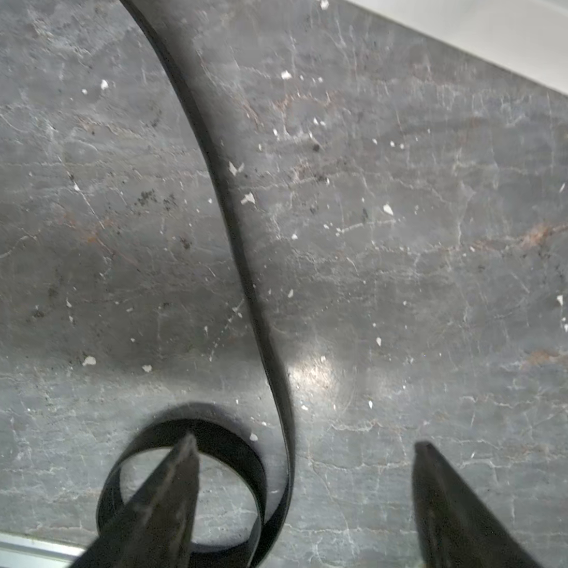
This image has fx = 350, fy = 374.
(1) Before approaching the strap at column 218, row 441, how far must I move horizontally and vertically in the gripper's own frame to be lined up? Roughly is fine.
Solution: The alignment correction needed for the strap at column 218, row 441 in the gripper's own frame is 9 cm to the left and 19 cm down.
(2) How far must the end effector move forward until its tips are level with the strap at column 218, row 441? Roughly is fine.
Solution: Estimated 15 cm.
